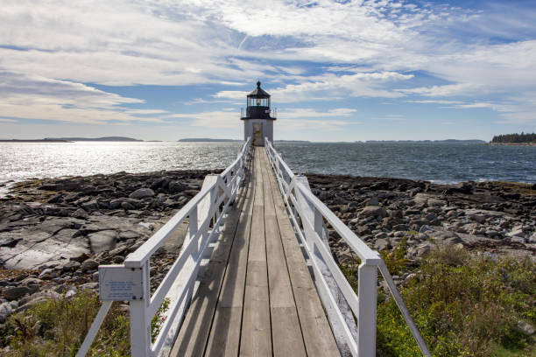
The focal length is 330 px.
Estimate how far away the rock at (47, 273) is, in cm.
683.6
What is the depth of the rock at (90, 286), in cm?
581.6
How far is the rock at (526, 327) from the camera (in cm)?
449.6
